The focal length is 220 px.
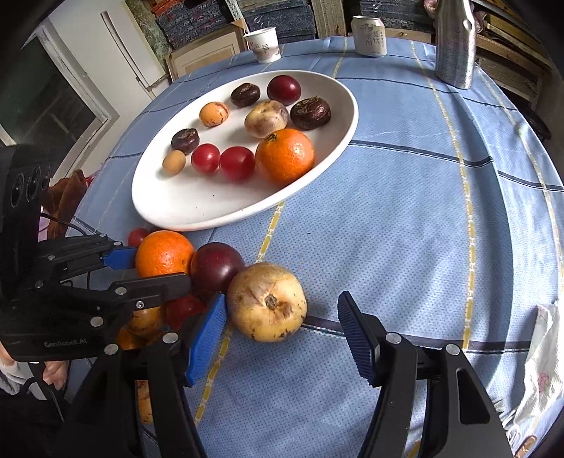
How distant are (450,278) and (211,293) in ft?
0.520

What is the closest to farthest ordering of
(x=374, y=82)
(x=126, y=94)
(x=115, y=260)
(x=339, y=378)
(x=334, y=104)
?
(x=339, y=378) < (x=115, y=260) < (x=334, y=104) < (x=374, y=82) < (x=126, y=94)

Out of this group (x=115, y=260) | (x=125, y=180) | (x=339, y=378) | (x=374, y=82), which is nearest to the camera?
(x=339, y=378)

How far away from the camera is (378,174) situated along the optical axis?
164 mm

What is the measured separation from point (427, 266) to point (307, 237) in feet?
0.291

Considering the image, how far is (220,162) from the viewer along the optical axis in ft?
0.564

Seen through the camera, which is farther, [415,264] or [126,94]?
[126,94]

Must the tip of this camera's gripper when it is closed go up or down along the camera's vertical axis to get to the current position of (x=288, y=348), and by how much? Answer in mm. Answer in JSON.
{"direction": "down", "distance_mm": 32}

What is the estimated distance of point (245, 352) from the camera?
0.434 feet

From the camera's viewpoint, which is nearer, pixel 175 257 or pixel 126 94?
pixel 175 257

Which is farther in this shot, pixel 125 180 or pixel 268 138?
pixel 125 180

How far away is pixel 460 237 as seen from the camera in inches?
4.78

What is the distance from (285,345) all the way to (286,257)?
0.201 ft

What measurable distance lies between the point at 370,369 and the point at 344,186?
13.8 cm

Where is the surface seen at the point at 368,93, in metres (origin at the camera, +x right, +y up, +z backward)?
(0.111, 0.191, -0.220)

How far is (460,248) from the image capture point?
118mm

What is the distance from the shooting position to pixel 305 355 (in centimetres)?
12.2

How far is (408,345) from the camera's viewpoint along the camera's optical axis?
0.221ft

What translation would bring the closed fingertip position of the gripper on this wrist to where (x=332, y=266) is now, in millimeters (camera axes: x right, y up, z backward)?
(32, 19, -14)

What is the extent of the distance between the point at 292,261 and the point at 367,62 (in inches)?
15.07

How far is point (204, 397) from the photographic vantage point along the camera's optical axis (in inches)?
4.80

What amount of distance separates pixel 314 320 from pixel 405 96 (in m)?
0.285

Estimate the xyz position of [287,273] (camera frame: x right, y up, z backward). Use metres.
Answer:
(0.002, -0.018, -0.118)

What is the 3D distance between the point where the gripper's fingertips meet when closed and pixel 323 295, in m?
0.026

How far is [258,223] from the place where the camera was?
0.173 metres

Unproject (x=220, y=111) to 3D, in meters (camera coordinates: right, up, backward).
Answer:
(-0.079, 0.161, -0.230)

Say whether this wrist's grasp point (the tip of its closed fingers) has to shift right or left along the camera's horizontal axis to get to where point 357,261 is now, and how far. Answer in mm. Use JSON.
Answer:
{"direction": "right", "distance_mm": 48}
